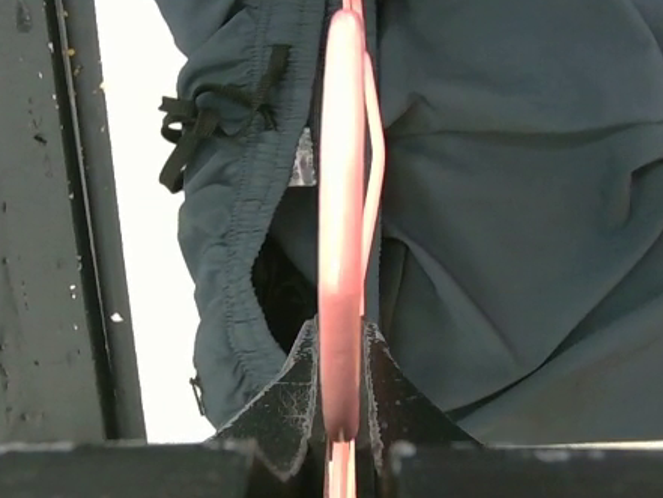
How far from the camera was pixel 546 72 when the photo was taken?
0.31 metres

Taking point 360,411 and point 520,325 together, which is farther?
point 520,325

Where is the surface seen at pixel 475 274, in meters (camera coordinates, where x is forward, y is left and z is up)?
(0.343, -0.085, -0.015)

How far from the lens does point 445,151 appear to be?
1.111 feet

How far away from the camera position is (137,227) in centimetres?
37.4

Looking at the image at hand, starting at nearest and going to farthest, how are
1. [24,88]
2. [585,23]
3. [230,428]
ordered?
[230,428]
[585,23]
[24,88]

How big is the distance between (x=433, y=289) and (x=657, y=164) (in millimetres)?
140

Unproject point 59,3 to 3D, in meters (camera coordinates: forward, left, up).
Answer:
(0.364, 0.166, 0.149)

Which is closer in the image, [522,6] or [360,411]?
[360,411]

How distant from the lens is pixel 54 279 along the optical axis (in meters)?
0.38

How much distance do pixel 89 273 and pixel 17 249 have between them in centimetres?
4.7

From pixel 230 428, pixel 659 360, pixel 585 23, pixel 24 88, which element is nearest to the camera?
pixel 230 428

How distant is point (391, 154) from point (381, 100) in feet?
0.11

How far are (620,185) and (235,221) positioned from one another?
0.21m

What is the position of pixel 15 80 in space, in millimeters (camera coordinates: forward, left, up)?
(366, 194, 103)

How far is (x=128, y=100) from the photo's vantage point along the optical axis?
36.6cm

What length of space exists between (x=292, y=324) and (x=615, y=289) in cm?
19.0

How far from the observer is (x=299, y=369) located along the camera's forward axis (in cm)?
11.2

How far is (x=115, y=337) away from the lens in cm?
38.5

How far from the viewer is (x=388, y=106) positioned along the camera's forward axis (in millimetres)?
322

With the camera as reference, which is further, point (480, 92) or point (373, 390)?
point (480, 92)

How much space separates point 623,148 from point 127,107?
0.29 meters

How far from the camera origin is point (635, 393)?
13.50 inches
